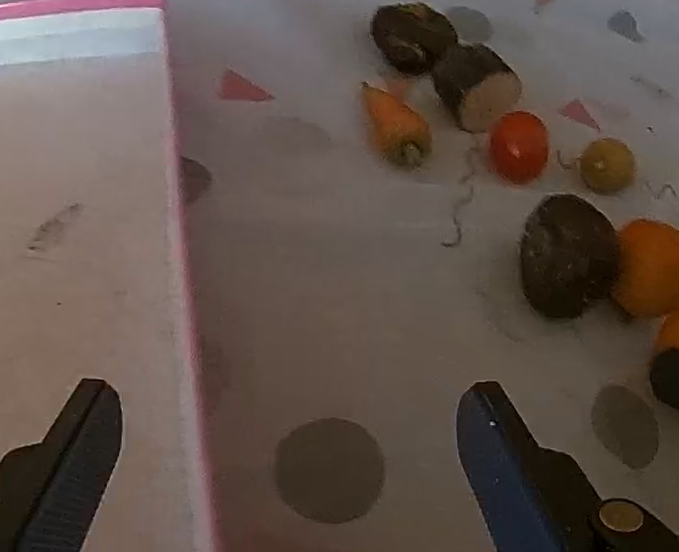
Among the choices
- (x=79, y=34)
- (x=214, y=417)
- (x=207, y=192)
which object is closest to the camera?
(x=214, y=417)

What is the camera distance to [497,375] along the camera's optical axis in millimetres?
195

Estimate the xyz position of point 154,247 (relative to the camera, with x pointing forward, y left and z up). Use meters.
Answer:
(0.196, 0.060, 0.009)

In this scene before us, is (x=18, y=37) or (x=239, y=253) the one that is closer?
(x=239, y=253)

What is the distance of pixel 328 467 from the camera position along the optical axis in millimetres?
165

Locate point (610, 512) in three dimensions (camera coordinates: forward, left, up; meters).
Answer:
(0.078, -0.039, -0.034)

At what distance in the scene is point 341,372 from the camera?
185 millimetres

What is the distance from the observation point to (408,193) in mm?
240

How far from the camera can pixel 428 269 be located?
21.8 centimetres

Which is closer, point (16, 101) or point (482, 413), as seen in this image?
point (482, 413)

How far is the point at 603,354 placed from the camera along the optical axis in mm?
209

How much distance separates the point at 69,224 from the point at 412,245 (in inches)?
4.76

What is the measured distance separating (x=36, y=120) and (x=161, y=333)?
114 millimetres

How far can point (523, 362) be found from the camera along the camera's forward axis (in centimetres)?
20.0

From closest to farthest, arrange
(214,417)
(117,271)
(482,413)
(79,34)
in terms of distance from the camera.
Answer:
1. (482,413)
2. (214,417)
3. (117,271)
4. (79,34)

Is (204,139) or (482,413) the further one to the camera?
(204,139)

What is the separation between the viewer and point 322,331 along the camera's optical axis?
7.58 inches

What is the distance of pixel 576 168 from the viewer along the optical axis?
0.278 m

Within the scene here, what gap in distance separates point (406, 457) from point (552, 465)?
3.41 inches

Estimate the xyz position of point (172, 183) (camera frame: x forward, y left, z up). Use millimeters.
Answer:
(177, 49, 27)

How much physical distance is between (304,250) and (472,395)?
113 mm

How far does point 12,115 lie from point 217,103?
0.087 m
